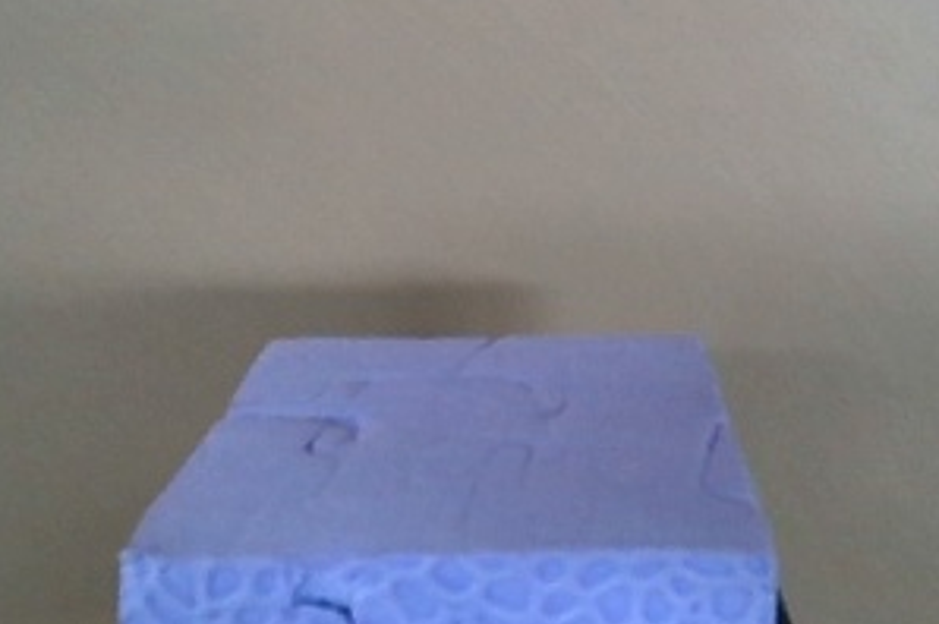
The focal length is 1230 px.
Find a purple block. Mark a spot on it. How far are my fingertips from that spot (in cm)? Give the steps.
Where the fingertips would meet: pixel (481, 617), depth ≈ 16.4 cm
Purple block: pixel (455, 590), depth ≈ 10.5 cm
Forward = object depth − fingertip depth = 10.5 − 16.4 = -5.9 cm
Right of the fingertips ≈ 0.2 cm
Down from the fingertips ≈ -2.5 cm
Straight-line distance = √(forward² + right² + down²) = √((-5.9)² + 0.2² + (-2.5)²) = 6.4 cm
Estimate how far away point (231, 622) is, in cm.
10.4
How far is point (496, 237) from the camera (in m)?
0.210
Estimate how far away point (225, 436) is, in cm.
13.1
